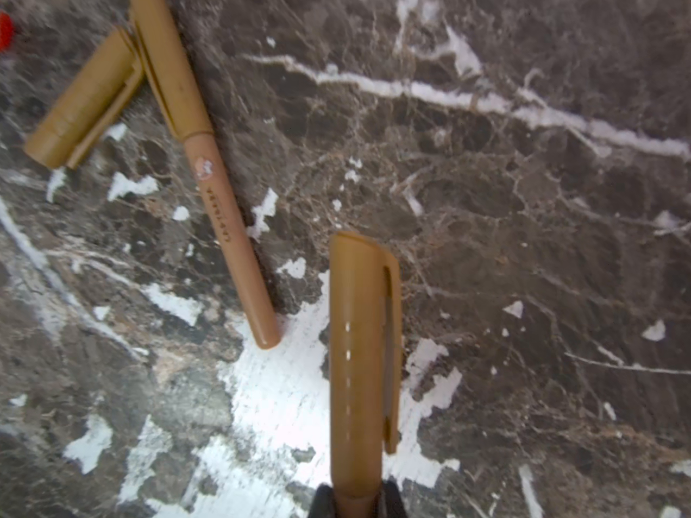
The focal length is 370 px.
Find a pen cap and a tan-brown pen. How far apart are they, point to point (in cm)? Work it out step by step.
Pen cap: at (89, 106), depth: about 14.1 cm
Tan-brown pen: at (364, 266), depth: about 8.2 cm
Offset across the image: about 11.9 cm
Depth offset = 14.1 - 8.2 = 5.9 cm
Total distance = sqrt(offset across the image^2 + depth offset^2) = sqrt(11.9^2 + 5.9^2) = 13.3 cm
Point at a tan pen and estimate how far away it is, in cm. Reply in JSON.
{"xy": [165, 60], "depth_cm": 13.6}
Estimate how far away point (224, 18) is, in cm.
14.7
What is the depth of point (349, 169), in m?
0.145
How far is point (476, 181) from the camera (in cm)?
14.2
